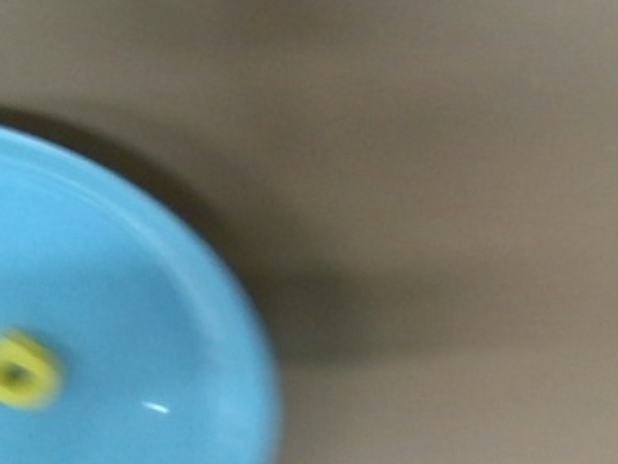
In this image, which is closer: the surface at (77, 435) or the surface at (22, 147)?
Answer:
the surface at (22, 147)
I'm trying to figure out if the surface at (351, 57) or the surface at (472, 286) is closer to the camera. Which?
Answer:
the surface at (351, 57)
Next, the distance between the surface at (472, 286) and the surface at (77, 435). I need it in cm.
Answer:
15 centimeters
Please tell me the depth of the surface at (572, 200) as seen from the camera. I need it in cm.
Answer:
26 centimeters
So how far away from us is the surface at (77, 241) in this picture in cm?
Answer:
25 centimeters
Q: distance between the surface at (77, 241) and the surface at (572, 200) in cm?
Answer:
16 centimeters
Say how far the surface at (351, 57) is from the surface at (137, 118). I need it in cm.
Answer:
7 centimeters
